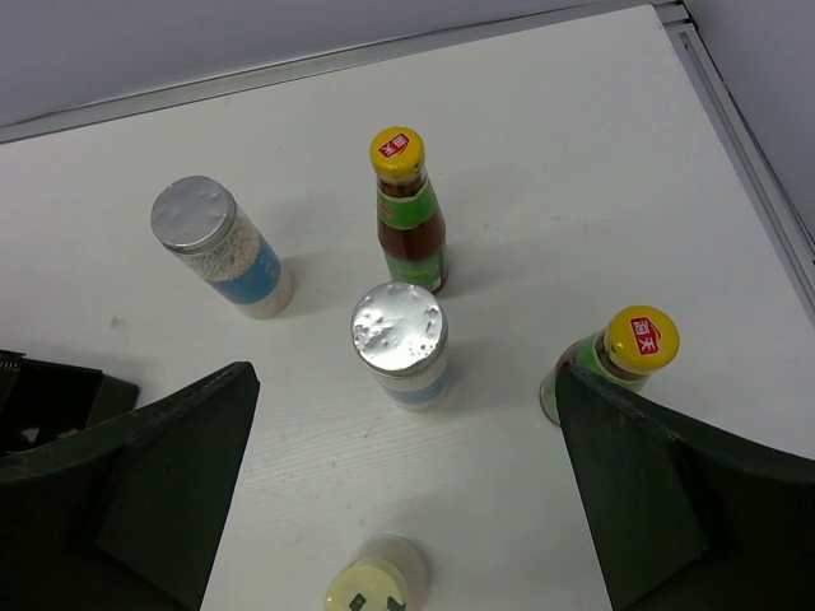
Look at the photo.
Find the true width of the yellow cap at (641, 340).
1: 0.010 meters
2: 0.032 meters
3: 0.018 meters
2
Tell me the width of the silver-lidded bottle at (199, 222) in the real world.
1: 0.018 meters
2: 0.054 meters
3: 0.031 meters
2
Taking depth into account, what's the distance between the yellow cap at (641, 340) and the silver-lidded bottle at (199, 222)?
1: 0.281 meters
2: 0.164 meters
1
